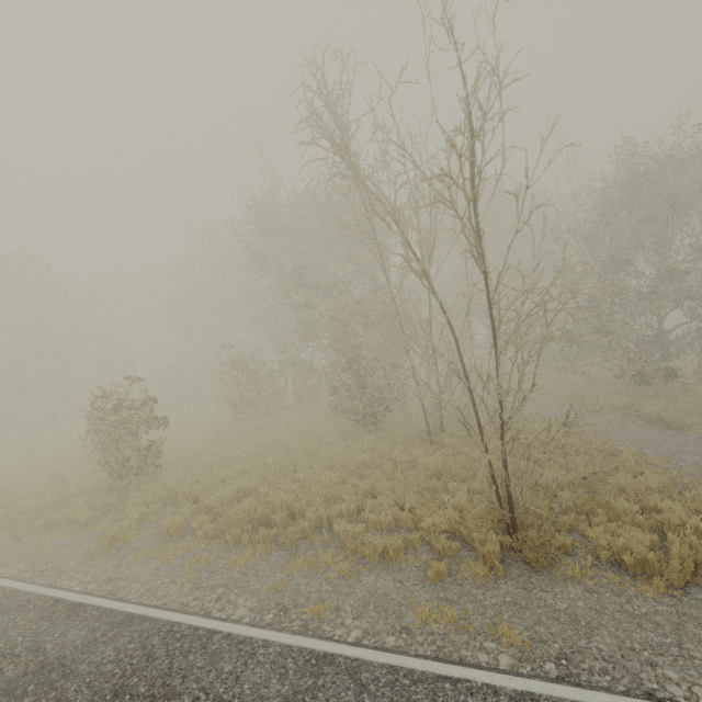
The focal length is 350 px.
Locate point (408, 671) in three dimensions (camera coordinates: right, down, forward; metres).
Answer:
(0.70, 3.90, 4.27)

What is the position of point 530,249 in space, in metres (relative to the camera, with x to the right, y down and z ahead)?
(13.47, -7.62, 26.36)

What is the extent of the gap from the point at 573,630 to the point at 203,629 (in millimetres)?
5288

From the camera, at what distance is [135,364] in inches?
1207

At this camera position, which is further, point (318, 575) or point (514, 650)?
point (318, 575)

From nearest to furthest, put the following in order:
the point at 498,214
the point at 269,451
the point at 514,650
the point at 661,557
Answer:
the point at 514,650 → the point at 661,557 → the point at 269,451 → the point at 498,214

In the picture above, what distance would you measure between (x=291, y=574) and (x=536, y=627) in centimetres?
411

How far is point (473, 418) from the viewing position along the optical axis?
16.0m

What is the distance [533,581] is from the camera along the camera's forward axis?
5738mm

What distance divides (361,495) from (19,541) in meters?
9.01

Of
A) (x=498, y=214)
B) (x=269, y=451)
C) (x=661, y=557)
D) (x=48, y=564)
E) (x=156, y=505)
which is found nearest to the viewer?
(x=661, y=557)

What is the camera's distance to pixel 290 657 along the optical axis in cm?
463

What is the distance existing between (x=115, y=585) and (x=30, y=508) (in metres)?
5.75

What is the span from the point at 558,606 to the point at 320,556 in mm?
4074

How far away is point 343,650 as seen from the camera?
4664 millimetres

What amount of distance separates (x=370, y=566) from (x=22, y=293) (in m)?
33.2

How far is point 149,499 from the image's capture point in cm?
1012

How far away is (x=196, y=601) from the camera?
20.0ft

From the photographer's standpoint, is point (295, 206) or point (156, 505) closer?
point (156, 505)

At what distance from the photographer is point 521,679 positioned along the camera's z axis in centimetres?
404

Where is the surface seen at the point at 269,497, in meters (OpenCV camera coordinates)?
(-2.08, 3.72, 8.91)

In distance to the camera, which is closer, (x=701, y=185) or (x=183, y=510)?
(x=183, y=510)

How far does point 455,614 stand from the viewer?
5055 mm
